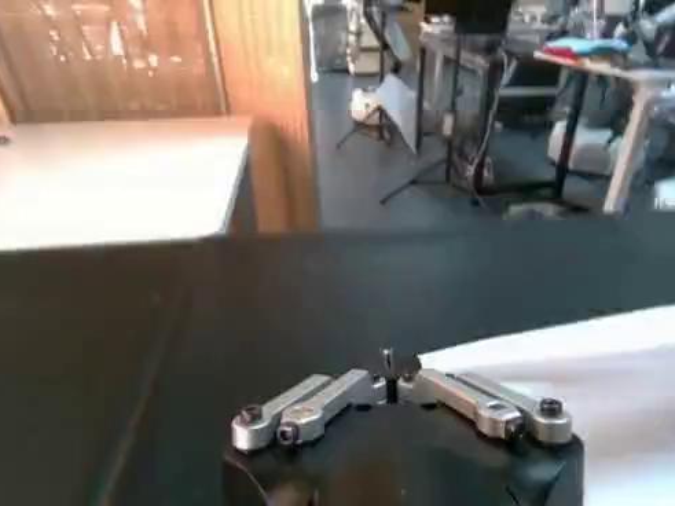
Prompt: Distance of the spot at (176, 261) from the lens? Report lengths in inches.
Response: Roughly 20.5 inches from the viewpoint.

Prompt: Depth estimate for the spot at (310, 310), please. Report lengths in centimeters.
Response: I'd estimate 43.7 centimeters.

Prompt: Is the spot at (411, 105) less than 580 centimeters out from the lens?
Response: Yes.

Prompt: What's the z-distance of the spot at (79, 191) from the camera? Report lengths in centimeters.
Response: 73.3 centimeters or so.

